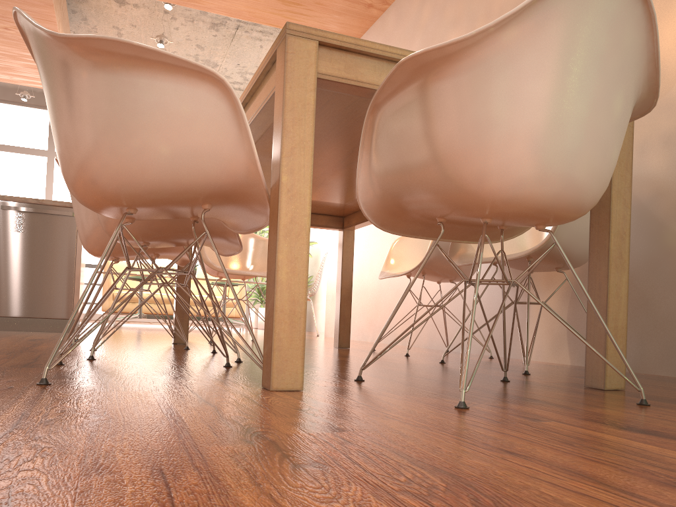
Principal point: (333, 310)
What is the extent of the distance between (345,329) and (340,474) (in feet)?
9.46

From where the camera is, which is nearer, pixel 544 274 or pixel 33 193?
pixel 544 274

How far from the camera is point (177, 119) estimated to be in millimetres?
1291

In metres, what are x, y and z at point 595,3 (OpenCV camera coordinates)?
(0.51, -0.60, 1.14)

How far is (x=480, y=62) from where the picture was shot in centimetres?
118

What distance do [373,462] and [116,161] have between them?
3.18ft

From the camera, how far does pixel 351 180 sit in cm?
258

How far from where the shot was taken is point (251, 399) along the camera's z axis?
1.13 m

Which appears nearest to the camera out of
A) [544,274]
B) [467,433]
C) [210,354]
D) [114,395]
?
[467,433]

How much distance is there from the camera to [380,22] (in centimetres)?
500

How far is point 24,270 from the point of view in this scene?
389 centimetres

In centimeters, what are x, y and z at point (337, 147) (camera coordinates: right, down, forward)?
(1, -59, 210)

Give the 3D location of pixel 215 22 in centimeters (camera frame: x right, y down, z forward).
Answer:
(-130, -317, 642)

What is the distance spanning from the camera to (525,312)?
309 centimetres

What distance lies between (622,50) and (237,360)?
1.45 meters

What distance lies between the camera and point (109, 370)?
155cm

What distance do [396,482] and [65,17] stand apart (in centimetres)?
660

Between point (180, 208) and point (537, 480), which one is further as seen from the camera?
point (180, 208)

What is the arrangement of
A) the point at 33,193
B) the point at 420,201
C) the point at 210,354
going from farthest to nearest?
1. the point at 33,193
2. the point at 210,354
3. the point at 420,201

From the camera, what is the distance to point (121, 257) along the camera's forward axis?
271cm

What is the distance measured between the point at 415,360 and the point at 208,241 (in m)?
1.06

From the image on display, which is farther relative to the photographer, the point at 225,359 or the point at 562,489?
the point at 225,359

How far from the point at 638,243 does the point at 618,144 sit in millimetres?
1313
